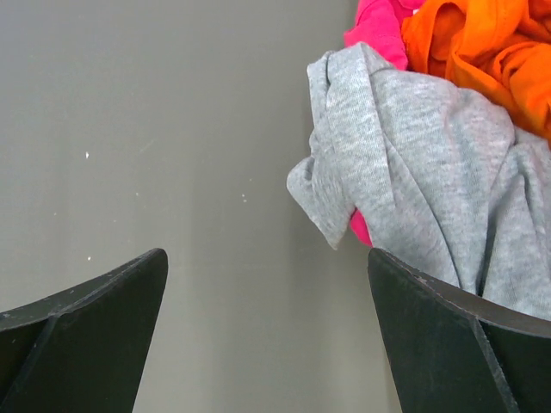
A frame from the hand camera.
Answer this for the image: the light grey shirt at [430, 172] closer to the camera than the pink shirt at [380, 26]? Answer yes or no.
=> Yes
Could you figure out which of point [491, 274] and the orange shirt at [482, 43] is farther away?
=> The orange shirt at [482, 43]
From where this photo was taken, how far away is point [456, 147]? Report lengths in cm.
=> About 16.0 cm
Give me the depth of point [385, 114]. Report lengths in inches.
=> About 6.5 in
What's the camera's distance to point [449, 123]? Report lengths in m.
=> About 0.164 m
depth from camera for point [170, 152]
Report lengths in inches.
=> About 12.6 in
